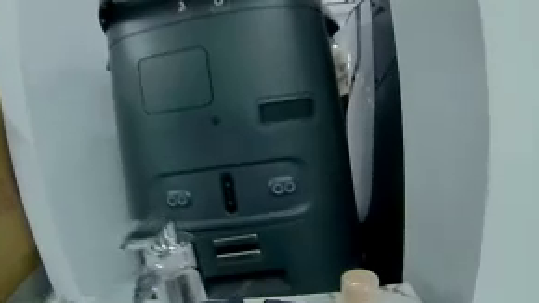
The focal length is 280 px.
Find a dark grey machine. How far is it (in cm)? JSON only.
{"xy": [231, 116], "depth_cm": 57.5}
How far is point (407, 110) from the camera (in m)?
0.45
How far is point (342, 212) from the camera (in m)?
0.64
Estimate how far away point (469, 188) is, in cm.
29.2
